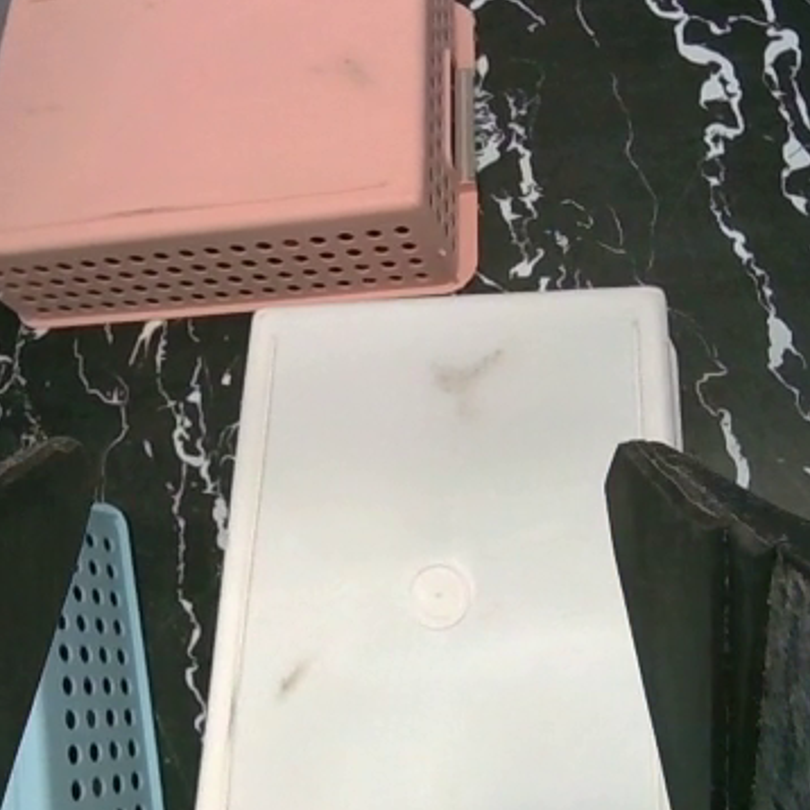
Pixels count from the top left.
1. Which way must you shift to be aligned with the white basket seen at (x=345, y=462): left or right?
Left.
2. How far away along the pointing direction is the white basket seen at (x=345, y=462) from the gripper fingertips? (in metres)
0.129 metres.
